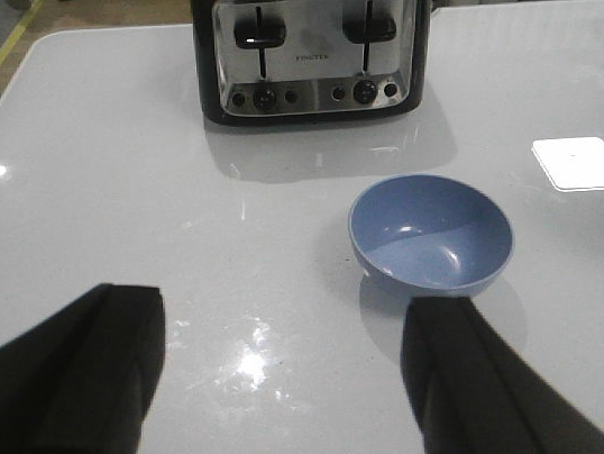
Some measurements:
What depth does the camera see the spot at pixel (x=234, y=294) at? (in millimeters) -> 490 millimeters
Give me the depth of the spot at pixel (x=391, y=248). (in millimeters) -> 517 millimeters
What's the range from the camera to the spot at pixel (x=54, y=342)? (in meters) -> 0.09 meters
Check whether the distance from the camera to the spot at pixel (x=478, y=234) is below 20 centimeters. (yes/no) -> no
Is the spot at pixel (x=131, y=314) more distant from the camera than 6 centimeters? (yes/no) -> yes
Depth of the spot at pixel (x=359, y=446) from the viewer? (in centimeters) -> 39 centimeters
